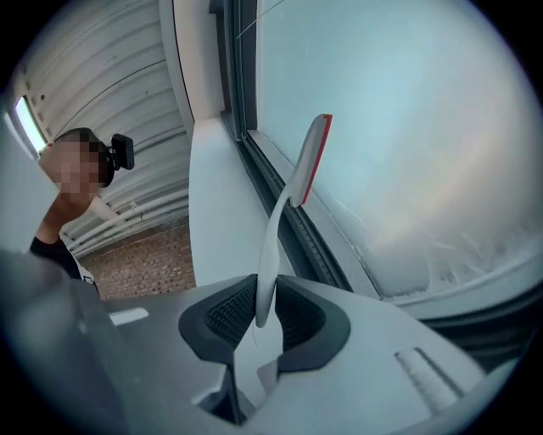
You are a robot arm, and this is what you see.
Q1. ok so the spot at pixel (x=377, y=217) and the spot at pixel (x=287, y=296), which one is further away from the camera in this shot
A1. It's the spot at pixel (x=377, y=217).

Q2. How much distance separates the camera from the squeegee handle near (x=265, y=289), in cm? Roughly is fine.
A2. I'd say 9 cm.

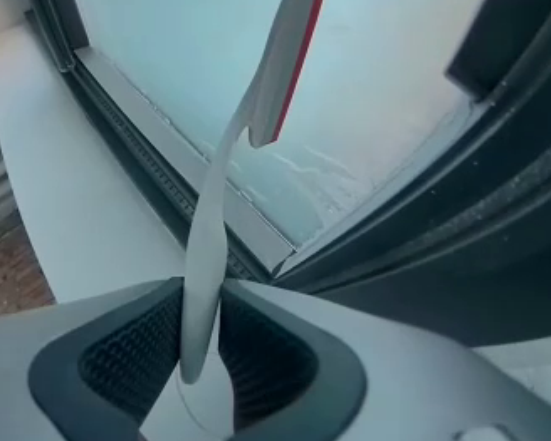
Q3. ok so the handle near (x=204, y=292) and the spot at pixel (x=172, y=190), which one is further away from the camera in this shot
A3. It's the spot at pixel (x=172, y=190).

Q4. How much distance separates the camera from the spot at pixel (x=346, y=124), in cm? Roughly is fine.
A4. I'd say 17 cm.

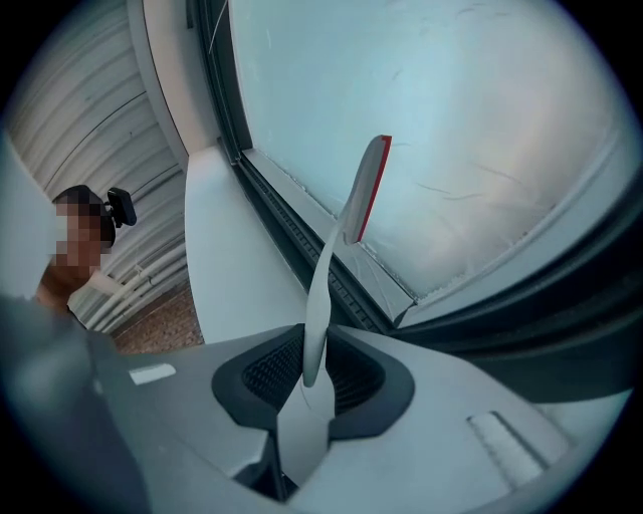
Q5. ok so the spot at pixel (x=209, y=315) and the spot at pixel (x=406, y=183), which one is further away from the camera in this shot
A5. It's the spot at pixel (x=209, y=315).

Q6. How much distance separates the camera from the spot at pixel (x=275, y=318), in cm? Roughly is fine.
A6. I'd say 28 cm.

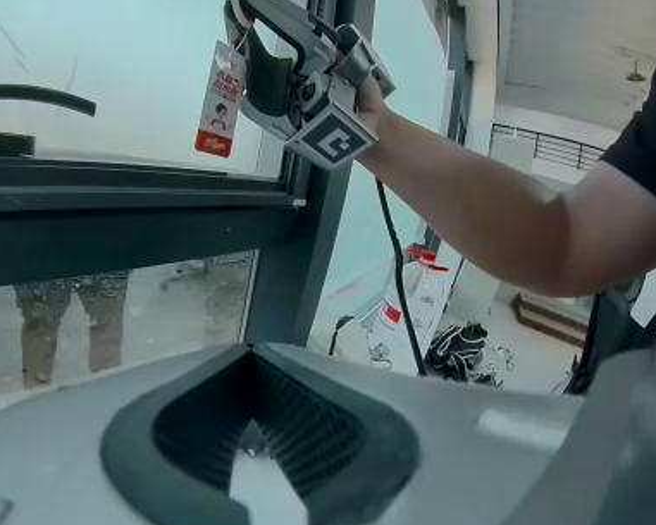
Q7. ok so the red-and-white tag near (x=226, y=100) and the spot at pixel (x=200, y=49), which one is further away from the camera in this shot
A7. It's the spot at pixel (x=200, y=49).

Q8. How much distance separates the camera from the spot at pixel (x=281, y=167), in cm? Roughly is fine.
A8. I'd say 39 cm.

